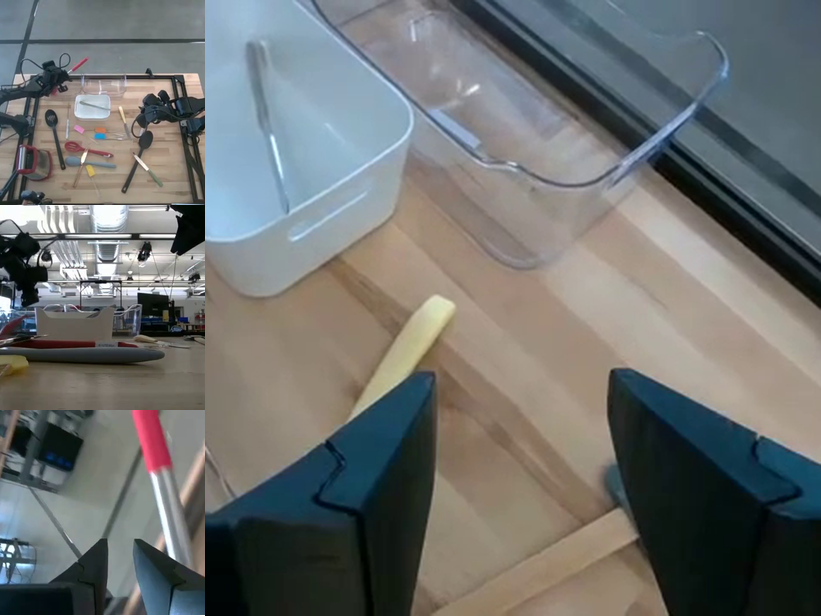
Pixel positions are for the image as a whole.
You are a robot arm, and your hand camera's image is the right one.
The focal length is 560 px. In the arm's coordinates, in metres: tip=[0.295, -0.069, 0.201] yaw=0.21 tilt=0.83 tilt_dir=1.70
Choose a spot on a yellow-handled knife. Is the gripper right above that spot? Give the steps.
Yellow-handled knife: pixel (408, 342)
Where the gripper would land: (470, 517)
Gap right in the picture: about -0.039 m
Gap up in the picture: about 0.095 m
Picture right, in the arm's axes = (cos(yaw), sin(yaw)) = (cos(0.21), sin(0.21)) = (0.978, 0.208)
Picture up, in the arm's axes = (-sin(yaw), cos(yaw)) = (-0.208, 0.978)
Move = gap right * picture right + gap up * picture up = -0.039 * (0.978, 0.208) + 0.095 * (-0.208, 0.978) = (-0.058, 0.085) m
Target = tip + move = (0.295, -0.069) + (-0.058, 0.085) = (0.237, 0.016) m
Distance to move = sqrt((-0.058)^2 + 0.085^2) = 0.103 m
Lined up (within 0.02 m)? 0.103 >= 0.02, so no
